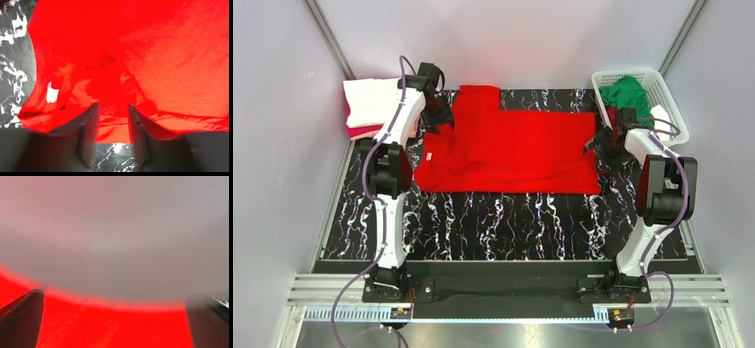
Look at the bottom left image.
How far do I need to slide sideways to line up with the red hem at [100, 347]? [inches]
0.5 in left, roughly.
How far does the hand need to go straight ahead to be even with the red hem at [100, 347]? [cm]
1.5 cm from the fingertips.
